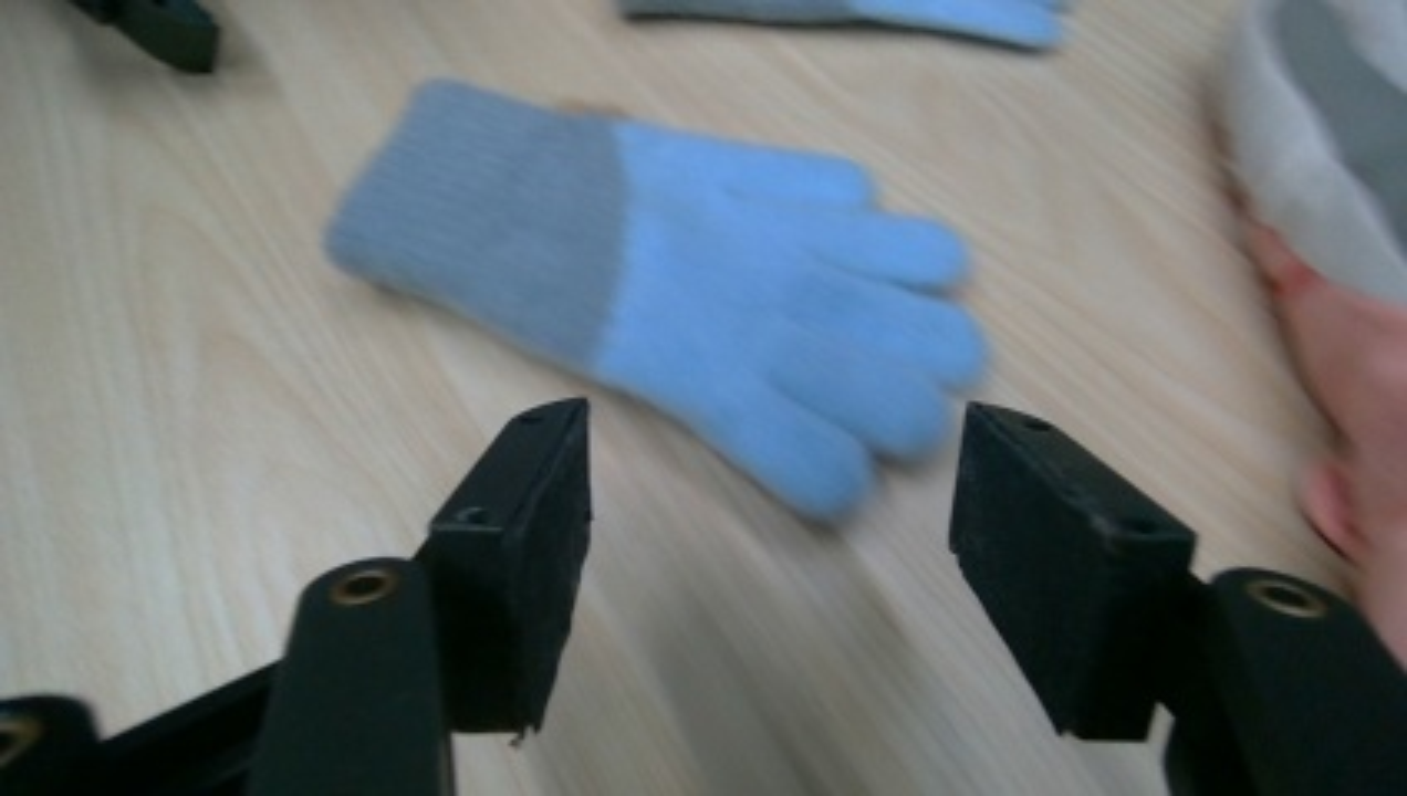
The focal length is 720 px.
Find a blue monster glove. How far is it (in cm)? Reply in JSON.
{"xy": [691, 263], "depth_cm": 14.5}
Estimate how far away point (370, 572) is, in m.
0.066
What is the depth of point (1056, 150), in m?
0.179
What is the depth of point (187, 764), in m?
0.061
